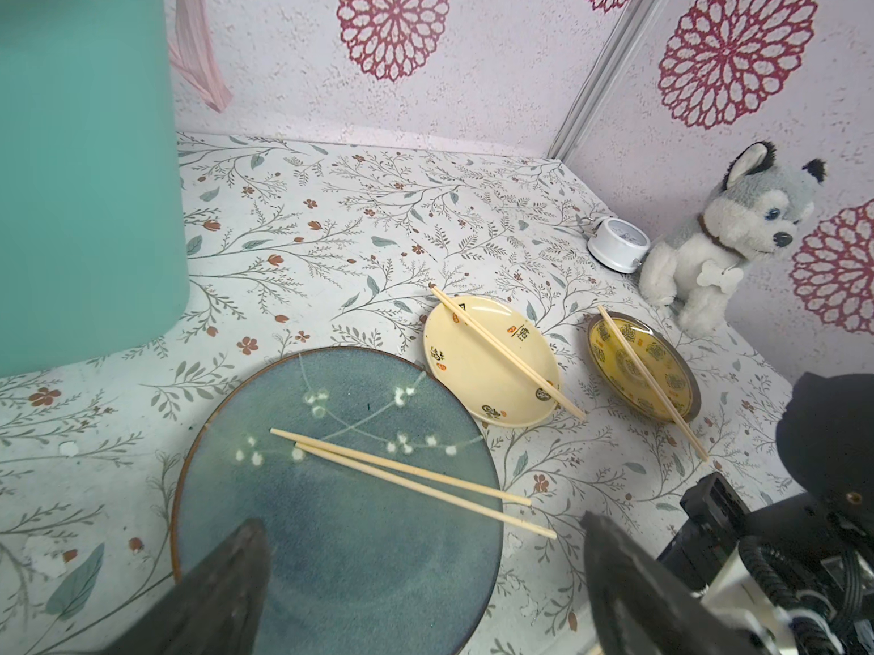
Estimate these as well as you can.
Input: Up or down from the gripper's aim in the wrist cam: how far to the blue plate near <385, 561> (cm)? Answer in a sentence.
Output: For the arm to point straight at the blue plate near <385, 561>, its up/down shift in the gripper's own frame is 15.3 cm down.
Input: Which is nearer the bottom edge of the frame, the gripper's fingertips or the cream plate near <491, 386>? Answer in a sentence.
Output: The gripper's fingertips are nearer the bottom of the frame than the cream plate near <491, 386>.
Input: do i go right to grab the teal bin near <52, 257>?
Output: No.
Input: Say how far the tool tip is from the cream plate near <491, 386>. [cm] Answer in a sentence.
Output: From the fingertips, the distance to the cream plate near <491, 386> comes to 28.1 cm.
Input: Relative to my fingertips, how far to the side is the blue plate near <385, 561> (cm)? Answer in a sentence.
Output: The left-right offset of the blue plate near <385, 561> with respect to the end effector is 3.3 cm to the left.
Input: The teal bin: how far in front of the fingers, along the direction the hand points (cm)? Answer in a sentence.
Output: Measured along the approach axis, the fingertips are short of the teal bin by 13.6 cm.
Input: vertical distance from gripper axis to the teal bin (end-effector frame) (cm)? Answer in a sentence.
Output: Looking through the wrist camera, the vertical separation between the gripper's forward line and the teal bin is 2.4 cm up.
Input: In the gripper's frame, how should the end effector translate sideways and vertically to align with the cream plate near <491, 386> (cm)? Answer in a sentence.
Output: Move the gripper 5.3 cm to the right and 13.4 cm down.
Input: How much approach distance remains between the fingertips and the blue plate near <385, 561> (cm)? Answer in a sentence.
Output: Along where the gripper points, the separation between its tips and the blue plate near <385, 561> is 9.1 cm.
